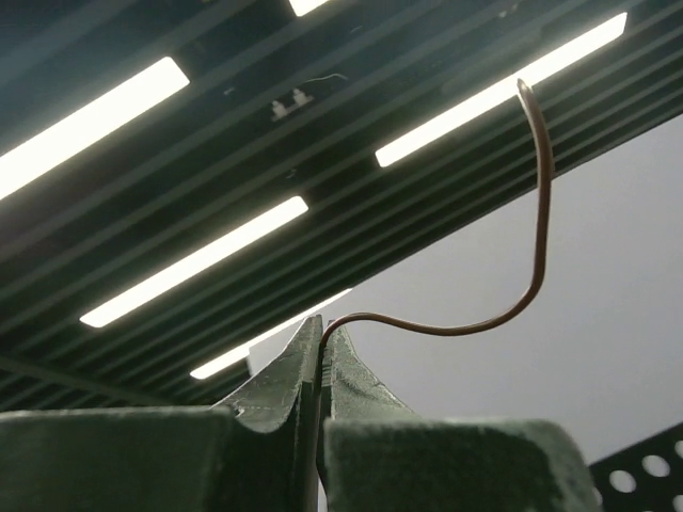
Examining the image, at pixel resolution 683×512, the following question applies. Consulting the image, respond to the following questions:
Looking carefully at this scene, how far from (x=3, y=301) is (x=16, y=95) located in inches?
38.36

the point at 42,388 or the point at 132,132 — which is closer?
the point at 132,132

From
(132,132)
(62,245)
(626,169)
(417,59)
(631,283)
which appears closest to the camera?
(631,283)

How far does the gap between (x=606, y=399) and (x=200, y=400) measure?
2690mm

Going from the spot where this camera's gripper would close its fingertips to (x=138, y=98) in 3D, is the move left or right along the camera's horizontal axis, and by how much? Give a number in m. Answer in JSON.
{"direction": "left", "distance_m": 0.667}

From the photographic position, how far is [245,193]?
1736 mm

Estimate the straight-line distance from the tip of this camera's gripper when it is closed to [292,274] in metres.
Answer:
2.15

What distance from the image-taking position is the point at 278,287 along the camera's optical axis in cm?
229.8

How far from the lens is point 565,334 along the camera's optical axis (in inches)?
29.35

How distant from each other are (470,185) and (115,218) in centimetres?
168.8

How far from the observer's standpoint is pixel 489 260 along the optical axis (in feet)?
2.85

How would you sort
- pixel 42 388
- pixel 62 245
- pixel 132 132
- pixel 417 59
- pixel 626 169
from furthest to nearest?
pixel 42 388 > pixel 62 245 > pixel 417 59 > pixel 132 132 > pixel 626 169

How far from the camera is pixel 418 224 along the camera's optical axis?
2.32 m

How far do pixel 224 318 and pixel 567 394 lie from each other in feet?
6.38

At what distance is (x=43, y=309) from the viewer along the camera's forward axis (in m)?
1.80

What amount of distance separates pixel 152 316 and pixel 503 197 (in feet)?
6.61

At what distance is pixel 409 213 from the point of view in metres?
2.23

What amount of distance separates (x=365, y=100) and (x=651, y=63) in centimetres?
153.4

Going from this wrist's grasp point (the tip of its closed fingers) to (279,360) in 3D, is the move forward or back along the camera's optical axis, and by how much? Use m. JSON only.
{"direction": "back", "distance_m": 0.046}

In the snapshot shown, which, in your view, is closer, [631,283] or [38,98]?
[631,283]

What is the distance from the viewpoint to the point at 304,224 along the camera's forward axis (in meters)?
2.04

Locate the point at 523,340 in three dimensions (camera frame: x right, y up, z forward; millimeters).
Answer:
(324, -151, 766)

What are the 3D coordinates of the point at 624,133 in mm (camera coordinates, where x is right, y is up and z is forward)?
(1580, 718, 2350)

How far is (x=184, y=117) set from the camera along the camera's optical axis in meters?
1.46

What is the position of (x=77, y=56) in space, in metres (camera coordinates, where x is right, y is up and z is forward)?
(-0.789, 0.593, 1.197)

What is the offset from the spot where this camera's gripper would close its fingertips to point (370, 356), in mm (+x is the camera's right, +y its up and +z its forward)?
(54, -174, 701)

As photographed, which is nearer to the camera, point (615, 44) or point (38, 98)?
point (38, 98)
